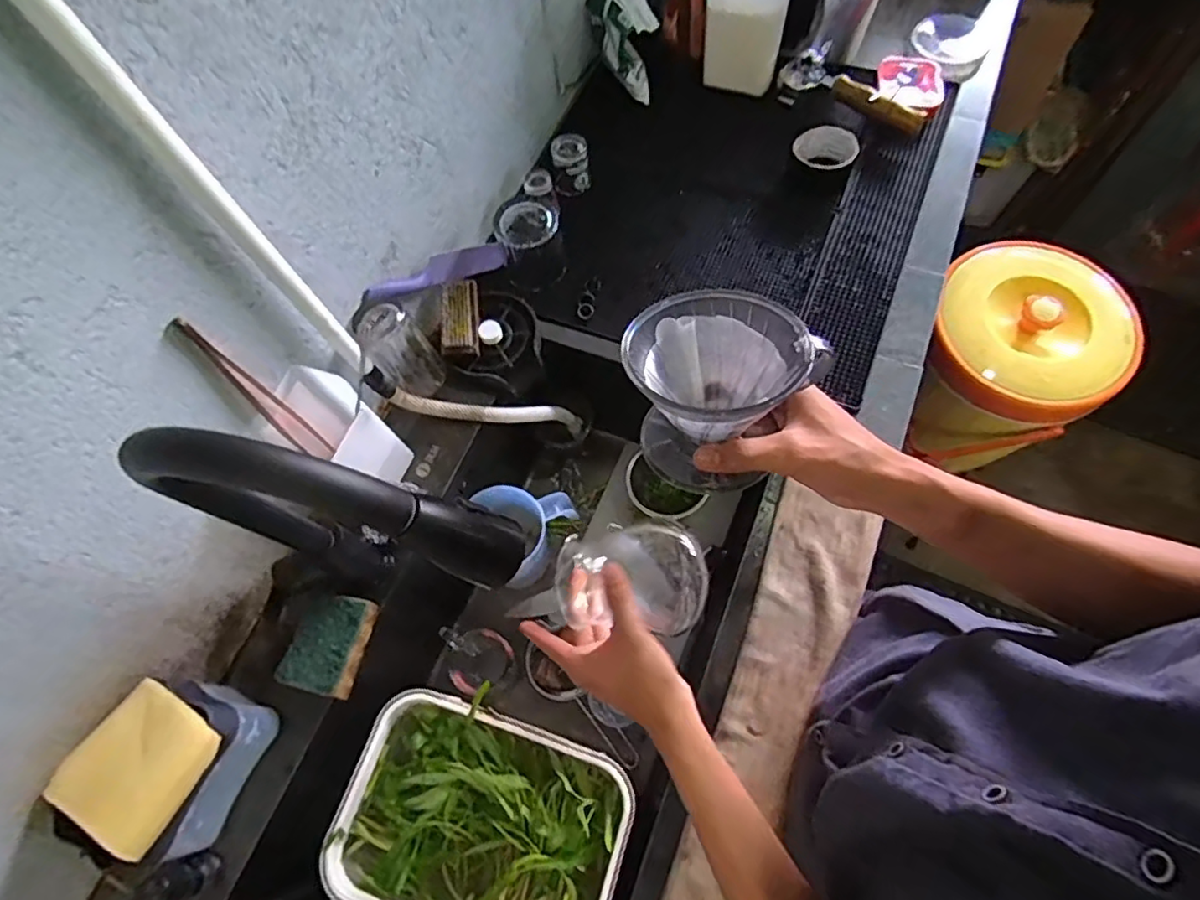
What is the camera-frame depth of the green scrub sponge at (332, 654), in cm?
63.9
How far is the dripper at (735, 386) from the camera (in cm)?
40.9
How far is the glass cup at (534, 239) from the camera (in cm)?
79.4
